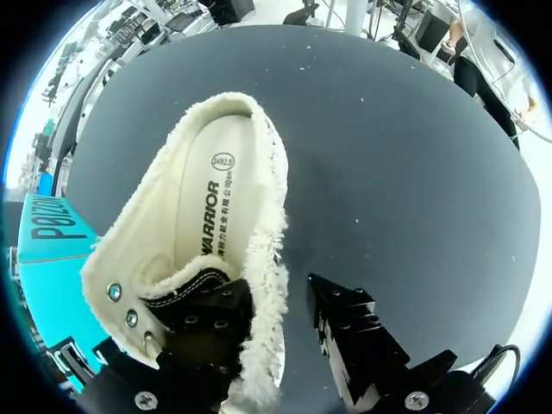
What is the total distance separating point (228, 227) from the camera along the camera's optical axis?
109mm

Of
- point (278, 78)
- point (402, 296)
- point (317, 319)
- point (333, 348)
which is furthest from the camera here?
point (278, 78)

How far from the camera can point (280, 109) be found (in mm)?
135

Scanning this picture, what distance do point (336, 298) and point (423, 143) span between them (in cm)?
14.7

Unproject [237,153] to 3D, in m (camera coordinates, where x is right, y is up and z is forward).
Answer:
(-0.027, 0.036, 0.106)

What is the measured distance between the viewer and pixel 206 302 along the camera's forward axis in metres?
0.07

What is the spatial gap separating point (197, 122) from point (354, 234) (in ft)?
0.43

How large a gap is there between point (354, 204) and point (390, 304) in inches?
3.42

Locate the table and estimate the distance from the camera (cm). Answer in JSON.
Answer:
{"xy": [414, 172], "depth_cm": 11.7}

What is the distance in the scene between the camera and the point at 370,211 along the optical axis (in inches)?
4.76

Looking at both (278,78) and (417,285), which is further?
(278,78)

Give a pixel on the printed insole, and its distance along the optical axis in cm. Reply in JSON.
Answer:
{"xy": [200, 226], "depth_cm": 11.2}

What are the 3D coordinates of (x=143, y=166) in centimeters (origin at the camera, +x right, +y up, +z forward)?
(-15.0, 5.0, 15.4)

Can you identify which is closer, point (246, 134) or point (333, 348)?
point (333, 348)

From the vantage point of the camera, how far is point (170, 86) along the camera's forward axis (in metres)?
0.16

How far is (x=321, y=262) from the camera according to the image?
0.12 meters

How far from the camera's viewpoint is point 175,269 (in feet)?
0.36

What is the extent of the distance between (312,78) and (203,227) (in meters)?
0.16

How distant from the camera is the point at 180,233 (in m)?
0.11
